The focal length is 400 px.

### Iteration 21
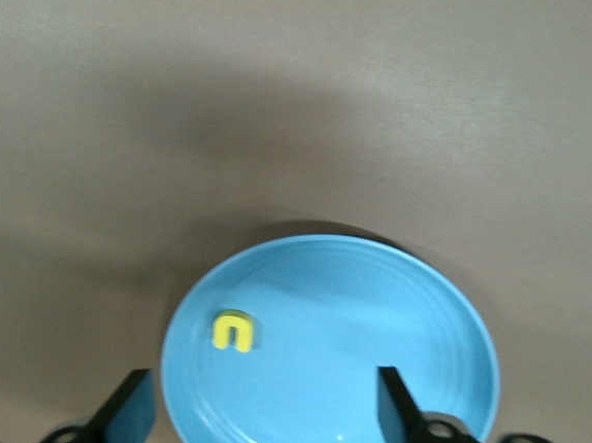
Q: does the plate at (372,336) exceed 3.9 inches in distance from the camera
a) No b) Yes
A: b

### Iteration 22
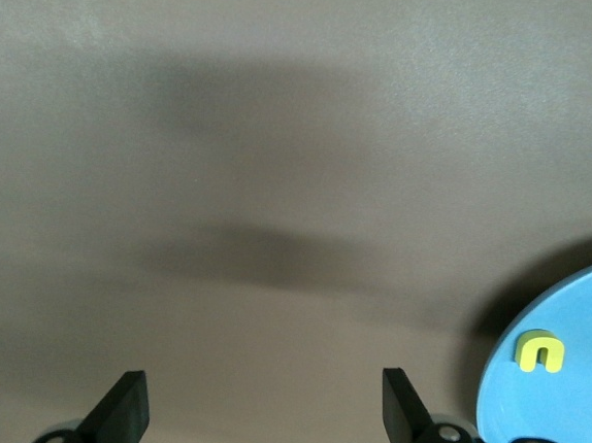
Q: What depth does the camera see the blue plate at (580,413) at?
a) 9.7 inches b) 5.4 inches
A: a
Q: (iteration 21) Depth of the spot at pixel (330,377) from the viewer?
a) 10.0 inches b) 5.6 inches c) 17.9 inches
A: a
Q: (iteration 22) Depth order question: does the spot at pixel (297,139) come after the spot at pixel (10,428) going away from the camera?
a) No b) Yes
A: a

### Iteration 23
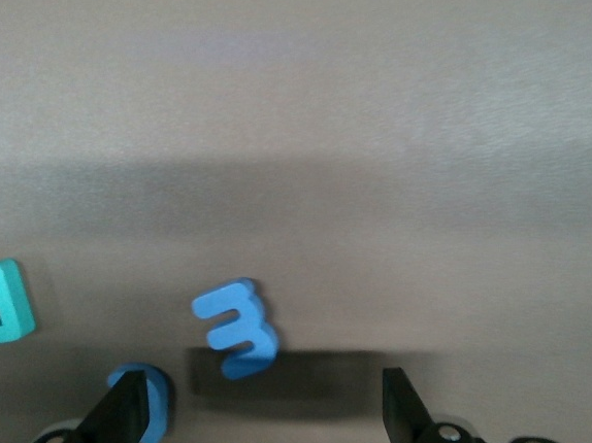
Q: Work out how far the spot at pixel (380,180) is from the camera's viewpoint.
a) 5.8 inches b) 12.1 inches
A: a
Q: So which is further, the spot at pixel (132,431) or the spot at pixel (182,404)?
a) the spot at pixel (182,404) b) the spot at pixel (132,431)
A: a

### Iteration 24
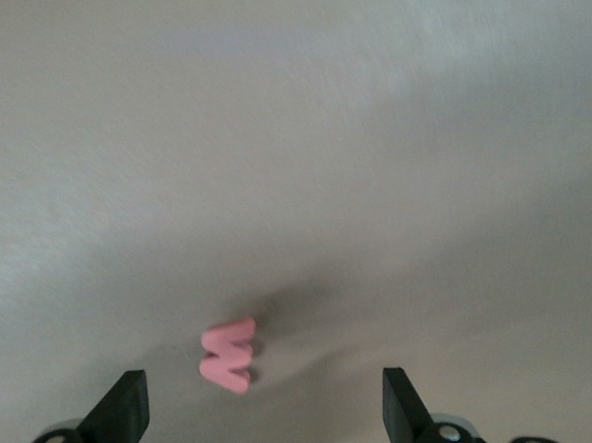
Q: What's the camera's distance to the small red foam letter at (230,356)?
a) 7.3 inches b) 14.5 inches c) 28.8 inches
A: a
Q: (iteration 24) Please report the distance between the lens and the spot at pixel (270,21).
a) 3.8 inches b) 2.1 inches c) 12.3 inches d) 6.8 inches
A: d

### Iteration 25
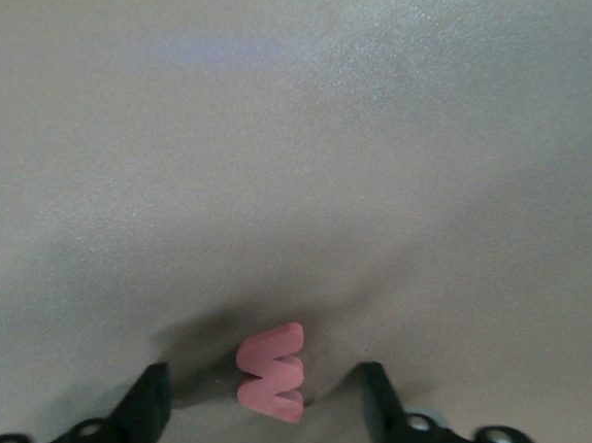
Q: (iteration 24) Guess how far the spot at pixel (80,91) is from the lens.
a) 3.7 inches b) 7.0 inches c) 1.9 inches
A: b
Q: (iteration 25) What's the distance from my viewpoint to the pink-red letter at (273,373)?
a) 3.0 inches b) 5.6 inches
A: b
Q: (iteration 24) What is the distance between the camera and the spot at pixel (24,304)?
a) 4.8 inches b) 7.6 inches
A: b
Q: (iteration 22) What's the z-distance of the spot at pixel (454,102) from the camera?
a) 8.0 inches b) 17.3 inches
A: a
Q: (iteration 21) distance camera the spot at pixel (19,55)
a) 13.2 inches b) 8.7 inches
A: b
